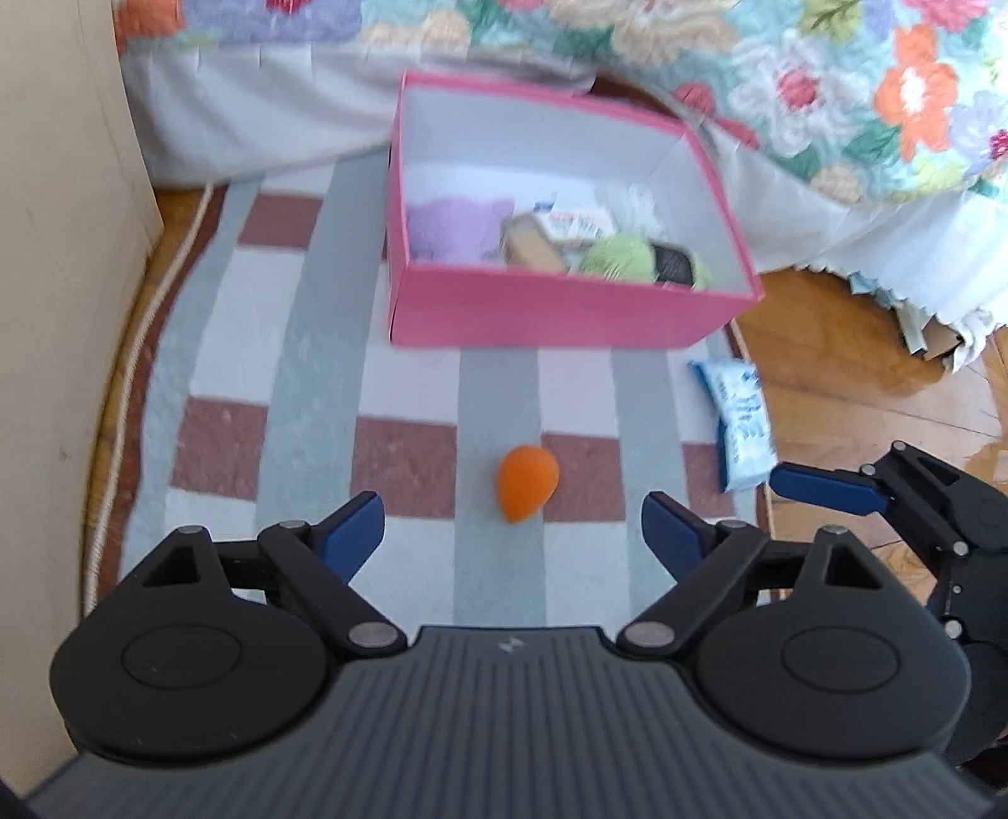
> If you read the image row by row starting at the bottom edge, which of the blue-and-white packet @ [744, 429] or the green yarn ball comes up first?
the blue-and-white packet
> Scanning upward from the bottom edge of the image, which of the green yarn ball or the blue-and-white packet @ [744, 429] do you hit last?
the green yarn ball
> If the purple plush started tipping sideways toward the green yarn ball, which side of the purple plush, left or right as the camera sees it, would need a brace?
right
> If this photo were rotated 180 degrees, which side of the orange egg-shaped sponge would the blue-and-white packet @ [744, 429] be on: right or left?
left
